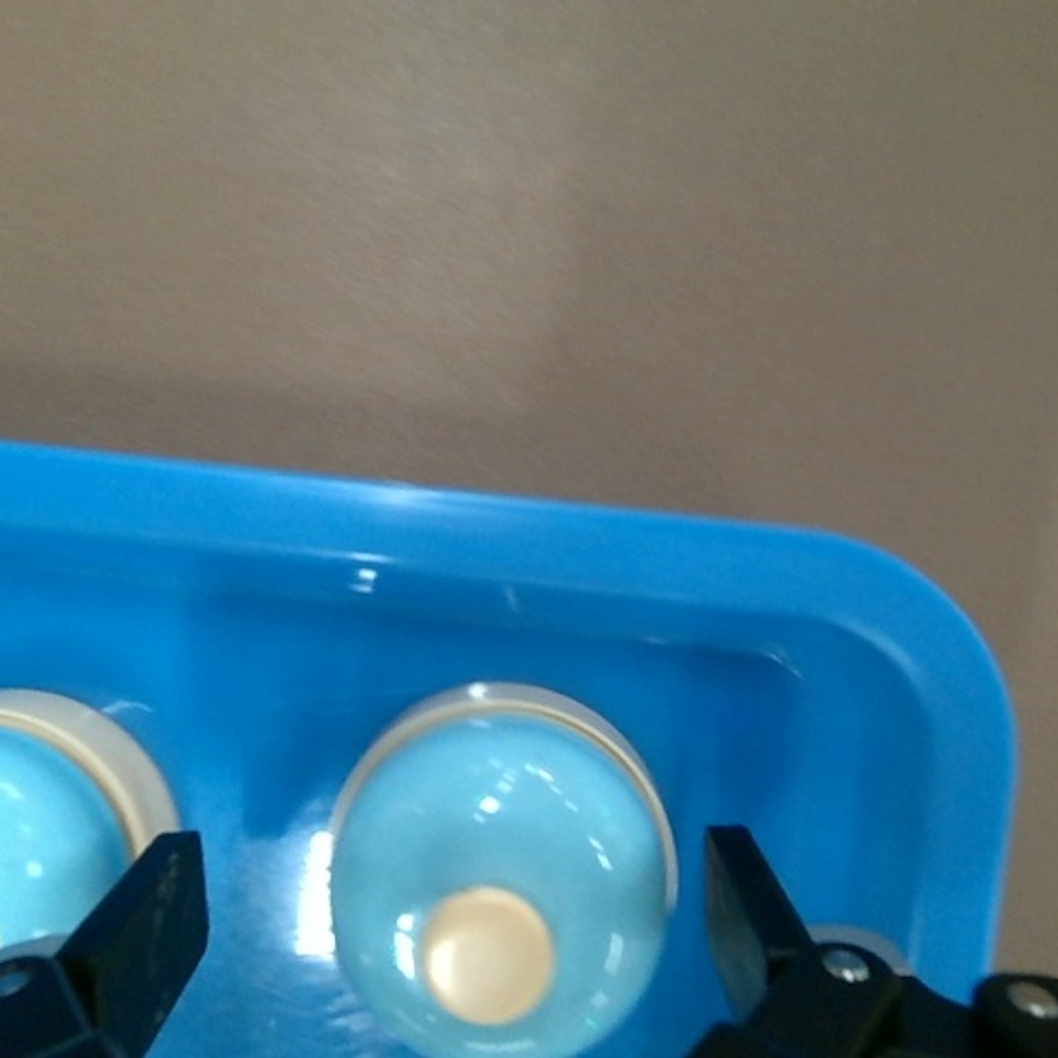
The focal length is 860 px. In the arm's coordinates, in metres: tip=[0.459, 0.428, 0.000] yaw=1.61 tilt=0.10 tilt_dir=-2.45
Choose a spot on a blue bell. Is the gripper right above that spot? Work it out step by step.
Blue bell: at (494, 882)
Where the gripper would land: (453, 843)
Error right in the picture ≈ 0.010 m
Error up in the picture ≈ 0.009 m, ignoring height (the point only appears below the landing spot because of the viewpoint)
Picture right, in the arm's axes = (cos(yaw), sin(yaw)) = (cos(1.61), sin(1.61)) = (-0.039, 0.999)
Picture up, in the arm's axes = (-sin(yaw), cos(yaw)) = (-0.999, -0.039)
Move = error right × picture right + error up × picture up = 0.010 × (-0.039, 0.999) + 0.009 × (-0.999, -0.039) = (-0.009, 0.010) m
Goal = tip + move = (0.459, 0.428) + (-0.009, 0.010) = (0.450, 0.438) m
Length of the move = √((-0.009)² + 0.010²) = 0.013 m
Lined up (within 0.02 m)? 0.013 < 0.02, so yes
